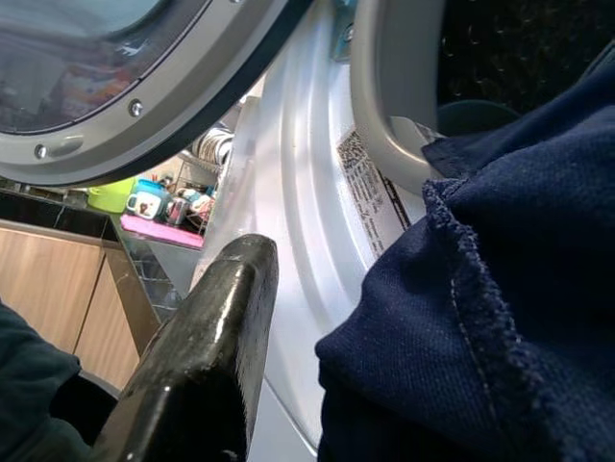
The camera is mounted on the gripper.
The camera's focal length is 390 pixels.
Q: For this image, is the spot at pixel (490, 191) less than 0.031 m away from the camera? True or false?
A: False
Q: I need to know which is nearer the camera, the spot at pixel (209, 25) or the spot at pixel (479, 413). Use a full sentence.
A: Between the spot at pixel (209, 25) and the spot at pixel (479, 413), the one more in the foreground is the spot at pixel (479, 413).
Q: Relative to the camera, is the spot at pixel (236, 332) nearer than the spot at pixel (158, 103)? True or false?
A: True
